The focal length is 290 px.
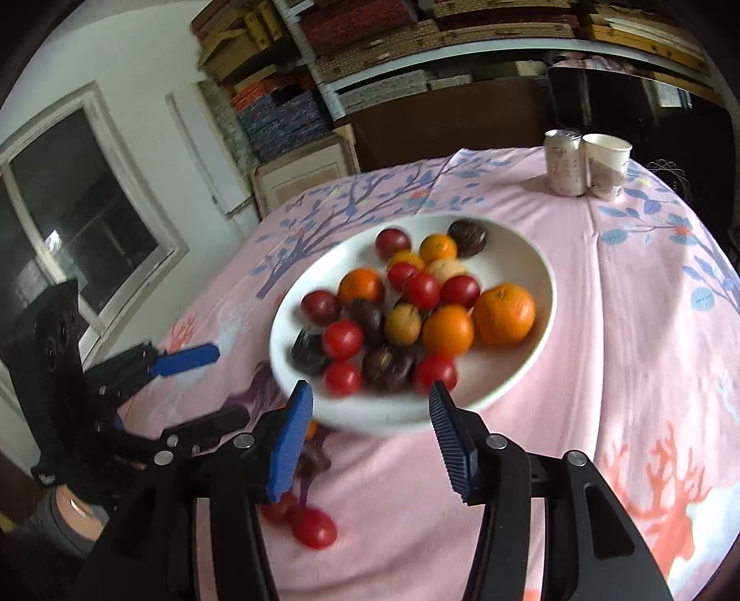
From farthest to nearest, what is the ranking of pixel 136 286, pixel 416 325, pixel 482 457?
1. pixel 136 286
2. pixel 416 325
3. pixel 482 457

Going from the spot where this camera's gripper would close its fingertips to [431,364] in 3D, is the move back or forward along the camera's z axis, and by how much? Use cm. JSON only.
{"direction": "forward", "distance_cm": 5.2}

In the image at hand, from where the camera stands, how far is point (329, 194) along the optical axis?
60.3 centimetres

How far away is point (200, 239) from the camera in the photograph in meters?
1.24

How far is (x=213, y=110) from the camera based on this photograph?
3.573 feet

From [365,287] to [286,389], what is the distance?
0.355 feet

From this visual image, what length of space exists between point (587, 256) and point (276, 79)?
173.4 centimetres

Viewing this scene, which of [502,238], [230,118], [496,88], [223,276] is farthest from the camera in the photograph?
[230,118]

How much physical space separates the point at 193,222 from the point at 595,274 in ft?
5.07

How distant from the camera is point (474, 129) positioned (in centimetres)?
88.8

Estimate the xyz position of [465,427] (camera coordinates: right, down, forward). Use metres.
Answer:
(0.031, 0.037, 0.086)

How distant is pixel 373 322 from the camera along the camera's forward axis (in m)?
0.22

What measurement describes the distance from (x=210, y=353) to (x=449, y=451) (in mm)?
188

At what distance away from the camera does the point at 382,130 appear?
3.413 ft

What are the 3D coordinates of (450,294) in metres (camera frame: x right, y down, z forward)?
(0.058, -0.016, 0.206)

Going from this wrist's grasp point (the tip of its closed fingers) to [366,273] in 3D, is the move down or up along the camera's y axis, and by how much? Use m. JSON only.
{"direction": "up", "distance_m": 0.074}

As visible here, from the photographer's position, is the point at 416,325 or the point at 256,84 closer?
the point at 416,325

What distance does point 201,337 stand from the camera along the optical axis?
37.8 centimetres

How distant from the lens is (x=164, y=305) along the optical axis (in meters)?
1.07

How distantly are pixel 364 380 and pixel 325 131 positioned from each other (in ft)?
4.59

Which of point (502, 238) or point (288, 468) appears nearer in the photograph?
point (288, 468)

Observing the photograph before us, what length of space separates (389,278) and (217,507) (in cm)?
21.2

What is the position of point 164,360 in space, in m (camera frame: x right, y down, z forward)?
(-0.158, 0.035, 0.173)

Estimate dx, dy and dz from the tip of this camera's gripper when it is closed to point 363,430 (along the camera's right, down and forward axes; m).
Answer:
(-0.006, 0.033, 0.033)

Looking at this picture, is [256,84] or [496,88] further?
[256,84]

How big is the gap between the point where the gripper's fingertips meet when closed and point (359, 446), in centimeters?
8.5

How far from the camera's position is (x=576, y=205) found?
288 millimetres
